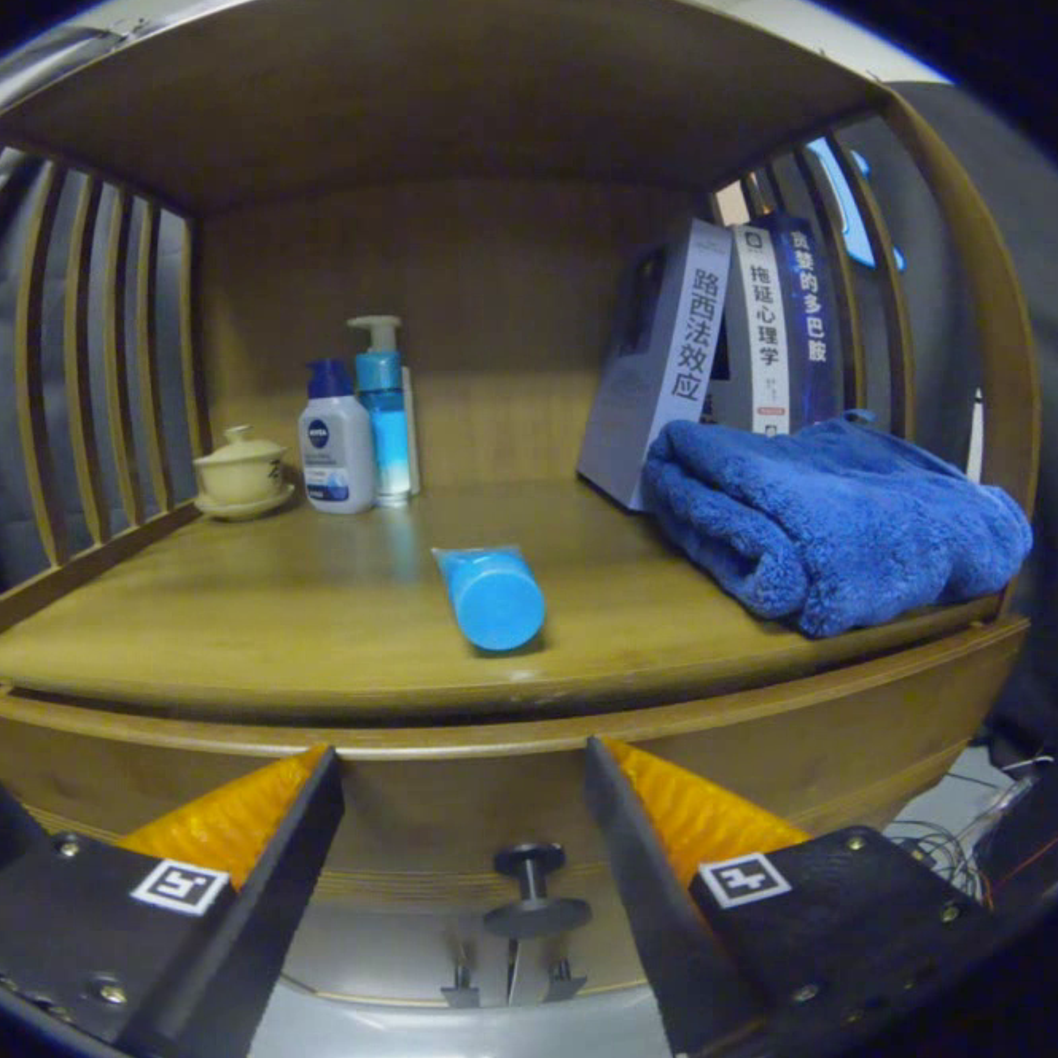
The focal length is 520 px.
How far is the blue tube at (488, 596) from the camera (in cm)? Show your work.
True size ≈ 2.9 cm
Endpoints: (452, 608), (536, 583)
Apparent size = √((536 − 452)² + (608 − 583)²) = 88 px
Depth = focal length × true size / apparent size = 520 × 2.9 / 88 = 17.1 cm
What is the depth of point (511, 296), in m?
0.426
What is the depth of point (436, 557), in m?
0.279
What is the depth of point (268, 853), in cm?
8.0
